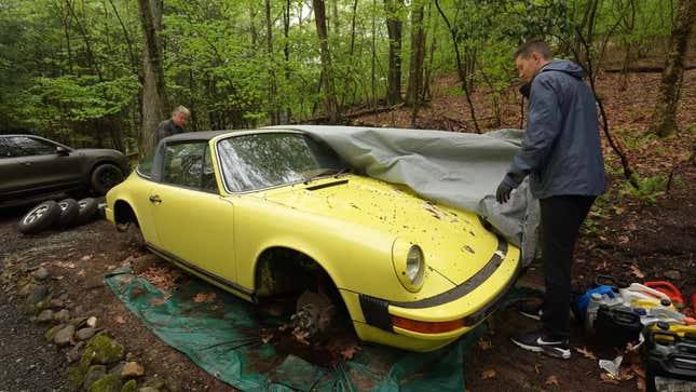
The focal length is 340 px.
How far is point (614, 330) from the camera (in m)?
2.197
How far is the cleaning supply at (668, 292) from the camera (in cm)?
264.5
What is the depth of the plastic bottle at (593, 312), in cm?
238.5
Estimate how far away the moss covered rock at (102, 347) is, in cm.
249.3
